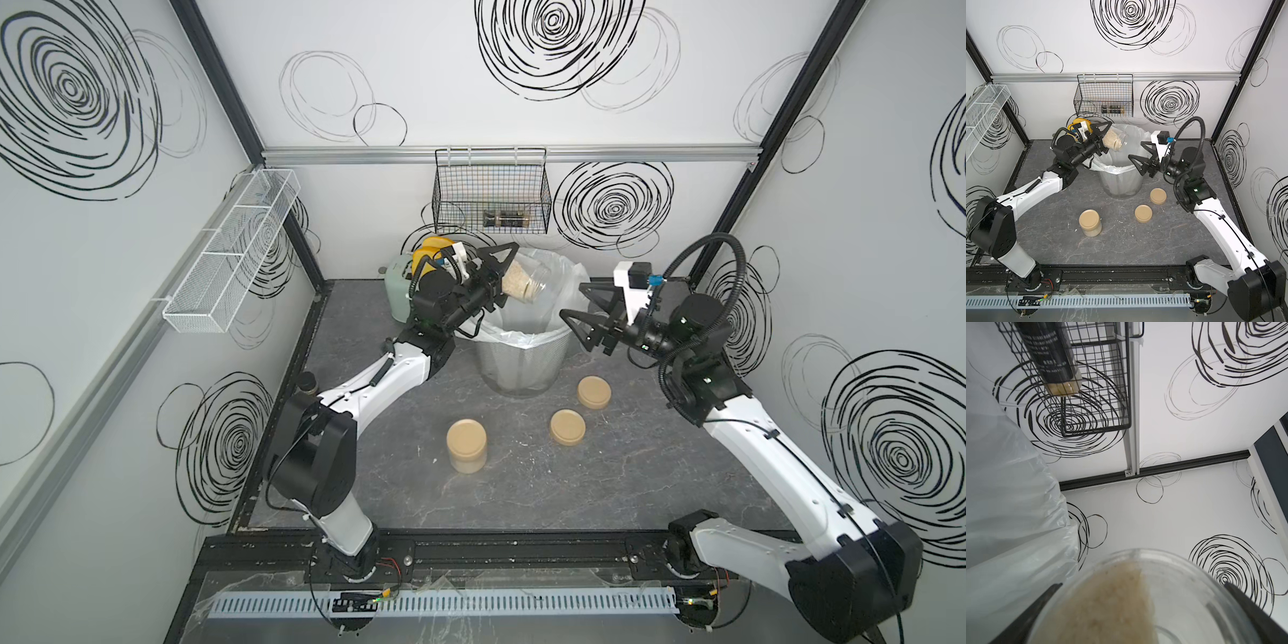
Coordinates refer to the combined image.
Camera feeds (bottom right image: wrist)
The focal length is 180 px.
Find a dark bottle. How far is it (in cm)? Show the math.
Pixel: (1049, 355)
Edge pixels: (1034, 363), (1070, 345)
Span in pixels = sqrt((1070 - 1034)**2 + (363 - 345)**2) = 40 px
Real span ~ 3.4 cm
Depth = focal length * real span / span in pixels = 180 * 3.4 / 40 = 15.3 cm
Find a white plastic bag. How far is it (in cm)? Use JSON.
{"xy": [969, 489], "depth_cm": 17.0}
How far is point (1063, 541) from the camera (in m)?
0.23
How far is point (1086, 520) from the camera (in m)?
0.72
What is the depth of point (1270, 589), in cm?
65.0
